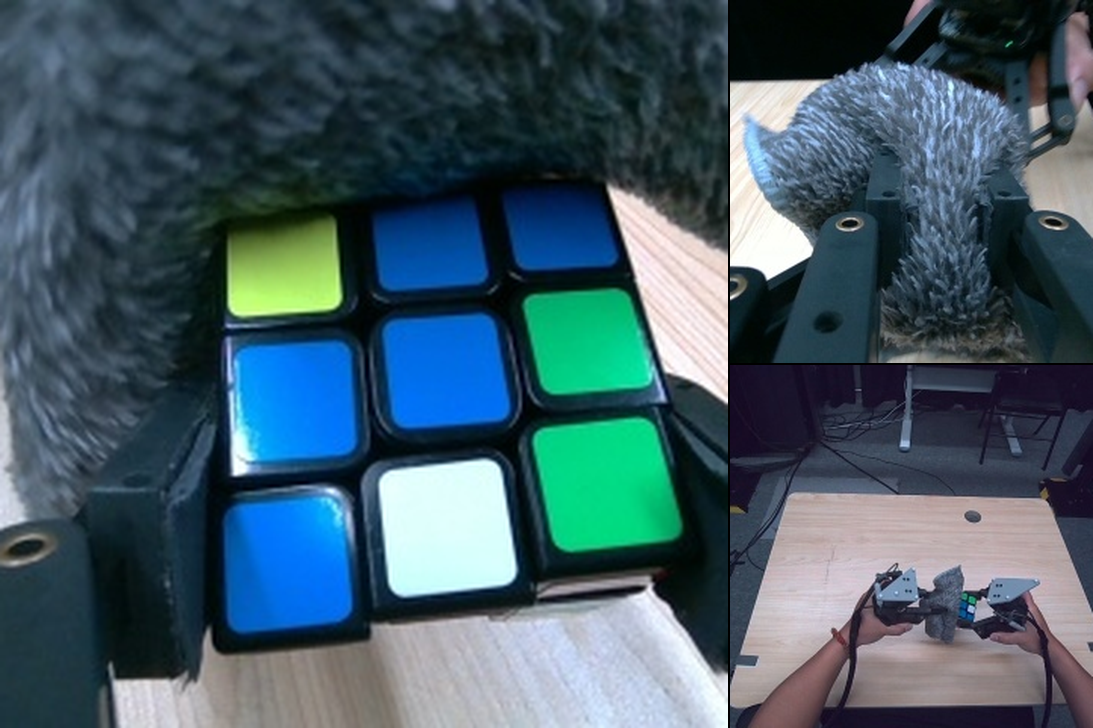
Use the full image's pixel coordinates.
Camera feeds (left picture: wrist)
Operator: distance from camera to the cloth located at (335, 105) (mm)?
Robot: Estimated at 88 mm.
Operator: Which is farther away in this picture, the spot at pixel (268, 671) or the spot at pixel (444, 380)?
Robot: The spot at pixel (268, 671) sits farther back.
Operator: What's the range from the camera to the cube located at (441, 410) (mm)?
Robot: Somewhere near 80 mm.
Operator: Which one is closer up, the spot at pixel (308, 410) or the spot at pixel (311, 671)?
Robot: The spot at pixel (308, 410).
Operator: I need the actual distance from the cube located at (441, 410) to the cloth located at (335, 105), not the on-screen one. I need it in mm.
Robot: Close to 43 mm.
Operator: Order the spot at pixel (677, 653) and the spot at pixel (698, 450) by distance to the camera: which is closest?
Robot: The closer one is the spot at pixel (698, 450).
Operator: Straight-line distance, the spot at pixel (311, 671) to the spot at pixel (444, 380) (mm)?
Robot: Straight line: 116 mm.
